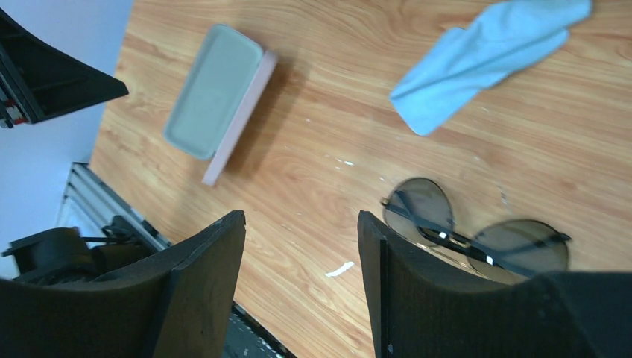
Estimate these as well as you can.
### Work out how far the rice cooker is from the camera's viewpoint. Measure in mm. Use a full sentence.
I can't spot any rice cooker.

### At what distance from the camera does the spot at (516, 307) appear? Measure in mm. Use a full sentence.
In this image, the depth of the spot at (516, 307) is roughly 39 mm.

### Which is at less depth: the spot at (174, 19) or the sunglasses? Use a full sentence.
Measured from the camera, the closer of the spot at (174, 19) and the sunglasses is the sunglasses.

